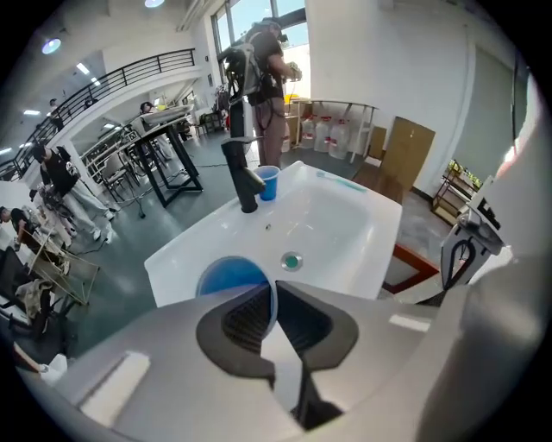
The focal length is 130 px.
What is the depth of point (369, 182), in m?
1.381
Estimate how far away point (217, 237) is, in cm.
29.1
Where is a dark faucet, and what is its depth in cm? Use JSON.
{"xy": [238, 163], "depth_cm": 23.9}
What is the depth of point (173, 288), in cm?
20.8
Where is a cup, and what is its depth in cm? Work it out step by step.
Pixel: (267, 173)
Endpoints: (266, 166), (266, 200)
Apparent size = 200 - 166 = 34 px
Physical size: about 9.4 cm
Distance from the camera = focal length * physical size / apparent size = 130 * 9.4 / 34 = 35.9 cm
